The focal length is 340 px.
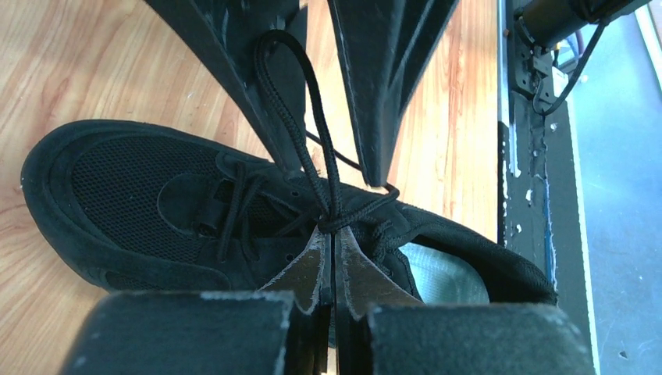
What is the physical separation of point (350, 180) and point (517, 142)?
226mm

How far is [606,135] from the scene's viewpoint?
1.517 ft

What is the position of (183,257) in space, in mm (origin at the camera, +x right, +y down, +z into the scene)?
(-70, 30, 153)

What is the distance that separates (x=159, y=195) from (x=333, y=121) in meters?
0.165

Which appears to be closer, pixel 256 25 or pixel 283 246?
pixel 256 25

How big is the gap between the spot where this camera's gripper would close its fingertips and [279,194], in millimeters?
30

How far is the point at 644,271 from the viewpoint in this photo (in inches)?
16.45

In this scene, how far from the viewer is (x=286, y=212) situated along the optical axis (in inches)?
6.23

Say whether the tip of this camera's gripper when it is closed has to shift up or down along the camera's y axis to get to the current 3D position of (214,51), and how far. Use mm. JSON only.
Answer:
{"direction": "up", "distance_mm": 59}

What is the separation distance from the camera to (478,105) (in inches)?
14.43

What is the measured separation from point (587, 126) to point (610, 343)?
0.883 feet

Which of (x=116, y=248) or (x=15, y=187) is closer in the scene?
(x=116, y=248)

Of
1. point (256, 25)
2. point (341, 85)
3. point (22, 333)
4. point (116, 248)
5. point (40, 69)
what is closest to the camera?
point (256, 25)

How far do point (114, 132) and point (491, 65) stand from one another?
391 millimetres

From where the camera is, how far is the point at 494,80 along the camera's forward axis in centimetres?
39.1

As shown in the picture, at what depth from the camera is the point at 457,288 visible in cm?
22.5

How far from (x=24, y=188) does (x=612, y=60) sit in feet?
2.362

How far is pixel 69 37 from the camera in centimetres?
21.3

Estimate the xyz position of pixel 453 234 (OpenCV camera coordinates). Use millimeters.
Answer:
(66, 25, 191)

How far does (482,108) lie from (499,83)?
0.175 ft

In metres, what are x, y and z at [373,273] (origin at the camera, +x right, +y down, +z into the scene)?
(0.010, 0.022, 0.091)

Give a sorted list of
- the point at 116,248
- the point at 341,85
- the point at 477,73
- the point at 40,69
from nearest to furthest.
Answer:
the point at 116,248 < the point at 40,69 < the point at 341,85 < the point at 477,73

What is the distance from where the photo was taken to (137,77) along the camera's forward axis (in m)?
0.225

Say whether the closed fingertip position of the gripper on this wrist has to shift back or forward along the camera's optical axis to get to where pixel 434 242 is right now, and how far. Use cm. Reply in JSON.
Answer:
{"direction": "forward", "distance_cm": 6.4}

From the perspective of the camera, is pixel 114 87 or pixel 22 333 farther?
pixel 114 87

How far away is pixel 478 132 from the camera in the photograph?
0.356m

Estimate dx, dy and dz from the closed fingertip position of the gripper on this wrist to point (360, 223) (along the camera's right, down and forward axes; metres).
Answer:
(0.012, -0.003, 0.003)
